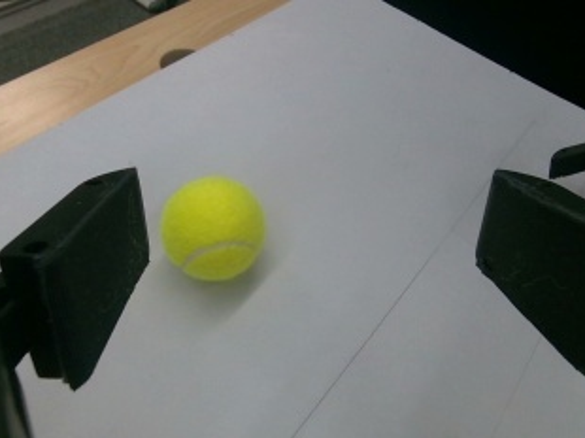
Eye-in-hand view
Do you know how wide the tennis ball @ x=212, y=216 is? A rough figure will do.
about 0.06 metres

